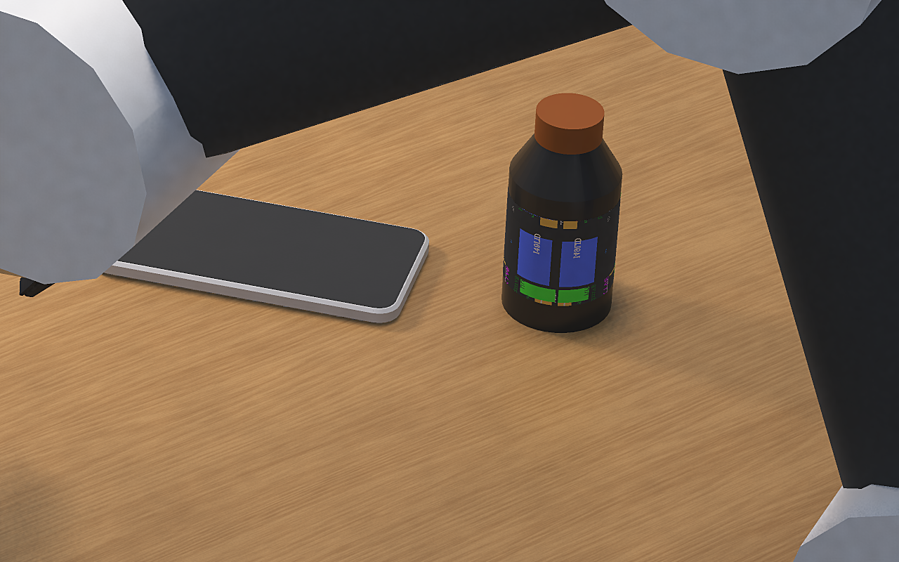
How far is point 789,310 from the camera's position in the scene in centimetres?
148.2

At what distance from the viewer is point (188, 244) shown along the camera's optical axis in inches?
58.74

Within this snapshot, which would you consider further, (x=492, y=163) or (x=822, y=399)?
(x=492, y=163)

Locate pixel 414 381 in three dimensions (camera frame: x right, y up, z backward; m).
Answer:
(-0.016, -0.044, -1.426)

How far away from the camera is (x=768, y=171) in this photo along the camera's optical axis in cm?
104.3

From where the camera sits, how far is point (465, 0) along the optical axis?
1038 millimetres

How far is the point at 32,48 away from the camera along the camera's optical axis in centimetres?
107.7

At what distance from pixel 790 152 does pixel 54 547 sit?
1.396 ft

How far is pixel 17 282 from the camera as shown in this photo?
147.6 cm

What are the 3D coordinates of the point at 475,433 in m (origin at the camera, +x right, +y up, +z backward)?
(0.011, -0.066, -1.398)

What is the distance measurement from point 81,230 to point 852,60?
27.6 cm

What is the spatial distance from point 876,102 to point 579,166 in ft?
1.36

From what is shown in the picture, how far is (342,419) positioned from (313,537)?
8.1 cm

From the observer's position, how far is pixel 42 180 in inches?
43.54

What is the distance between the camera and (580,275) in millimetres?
1444

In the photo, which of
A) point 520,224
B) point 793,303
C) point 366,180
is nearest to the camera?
point 793,303

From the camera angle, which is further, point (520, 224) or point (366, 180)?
point (366, 180)
